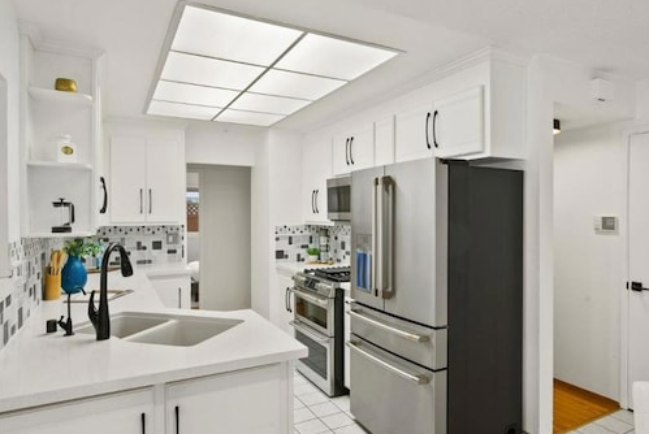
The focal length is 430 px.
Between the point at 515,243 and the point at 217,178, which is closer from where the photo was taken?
the point at 515,243

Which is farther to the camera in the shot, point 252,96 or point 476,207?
point 252,96

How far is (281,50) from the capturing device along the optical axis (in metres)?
2.46

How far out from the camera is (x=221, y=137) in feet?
16.9

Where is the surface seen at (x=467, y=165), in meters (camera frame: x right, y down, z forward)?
(0.79, -0.28, 2.35)

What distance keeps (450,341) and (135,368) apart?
5.03ft

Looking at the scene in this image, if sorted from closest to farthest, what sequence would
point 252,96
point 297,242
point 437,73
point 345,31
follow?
1. point 345,31
2. point 437,73
3. point 252,96
4. point 297,242

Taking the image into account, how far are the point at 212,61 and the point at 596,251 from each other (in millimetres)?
3154

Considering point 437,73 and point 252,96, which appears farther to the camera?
point 252,96

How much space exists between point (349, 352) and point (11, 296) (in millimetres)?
2208

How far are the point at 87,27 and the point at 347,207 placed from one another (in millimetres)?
2197

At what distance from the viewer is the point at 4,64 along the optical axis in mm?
1868

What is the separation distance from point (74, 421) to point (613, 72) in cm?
349

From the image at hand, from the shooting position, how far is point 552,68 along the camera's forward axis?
2.60 metres

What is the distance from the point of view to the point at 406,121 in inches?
121

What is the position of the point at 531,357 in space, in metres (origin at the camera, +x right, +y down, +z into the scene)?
(1.25, 0.85, 2.55)

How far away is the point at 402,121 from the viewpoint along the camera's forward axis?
10.2 ft

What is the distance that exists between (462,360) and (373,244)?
2.72 feet

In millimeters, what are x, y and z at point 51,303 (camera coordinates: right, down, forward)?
(-1640, 520, 2738)

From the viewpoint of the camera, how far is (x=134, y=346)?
178 cm

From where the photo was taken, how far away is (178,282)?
4486 mm

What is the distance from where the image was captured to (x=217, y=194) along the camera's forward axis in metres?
5.65

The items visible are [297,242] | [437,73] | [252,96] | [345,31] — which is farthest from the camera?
[297,242]
